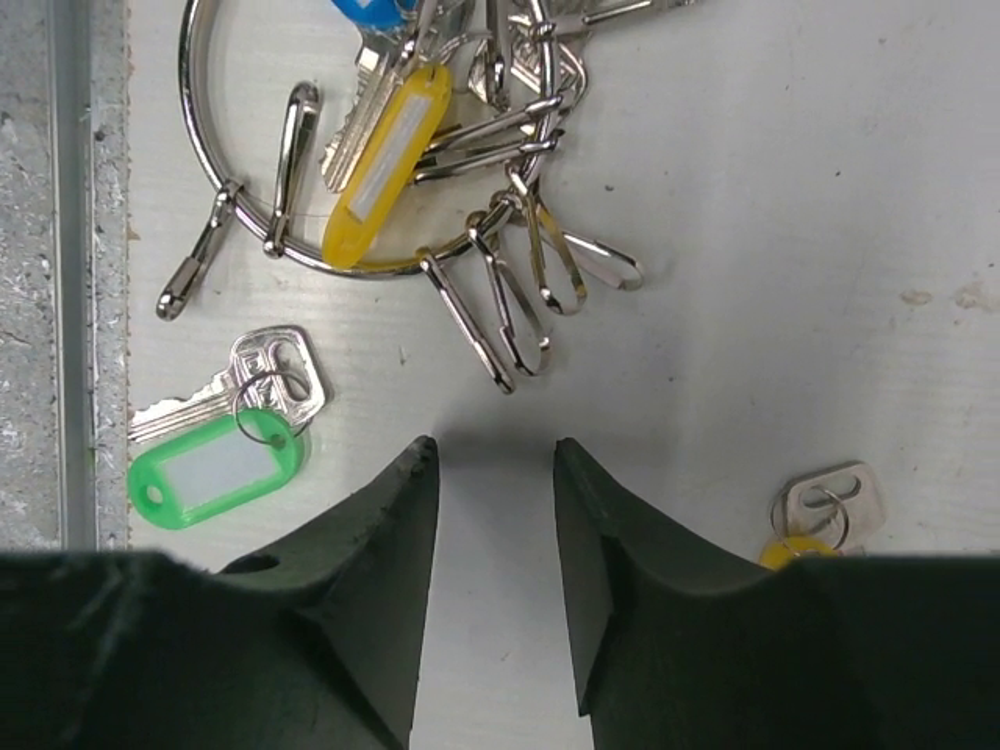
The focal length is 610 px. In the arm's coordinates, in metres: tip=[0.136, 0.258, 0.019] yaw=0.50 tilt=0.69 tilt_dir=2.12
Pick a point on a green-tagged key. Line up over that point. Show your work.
Green-tagged key: pixel (210, 469)
Spot straight below the gripper: (497, 447)
Gap right in the image: about -0.073 m
Gap up in the image: about -0.007 m
Image right, in the arm's axes = (cos(yaw), sin(yaw)) = (cos(0.50), sin(0.50)) = (0.878, 0.479)
Image up, in the arm's axes = (-sin(yaw), cos(yaw)) = (-0.479, 0.878)
Move = gap right * image right + gap up * image up = -0.073 * (0.878, 0.479) + (-0.007) * (-0.479, 0.878) = (-0.061, -0.041) m
Target = tip + move = (0.136, 0.258) + (-0.061, -0.041) = (0.075, 0.217) m
Distance to move = sqrt((-0.061)^2 + (-0.041)^2) = 0.073 m
Lined up before the move (within 0.02 m)? 0.073 >= 0.02, so no
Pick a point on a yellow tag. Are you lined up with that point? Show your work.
Yellow tag: pixel (414, 113)
Spot straight below the gripper: (497, 447)
Gap right in the image: about -0.017 m
Gap up in the image: about 0.075 m
Image right, in the arm's axes = (cos(yaw), sin(yaw)) = (cos(0.50), sin(0.50)) = (0.878, 0.479)
Image up, in the arm's axes = (-sin(yaw), cos(yaw)) = (-0.479, 0.878)
Move = gap right * image right + gap up * image up = -0.017 * (0.878, 0.479) + 0.075 * (-0.479, 0.878) = (-0.051, 0.058) m
Target = tip + move = (0.136, 0.258) + (-0.051, 0.058) = (0.085, 0.316) m
Distance to move = sqrt((-0.051)^2 + 0.058^2) = 0.077 m
Lined up (within 0.02 m)? 0.077 >= 0.02, so no
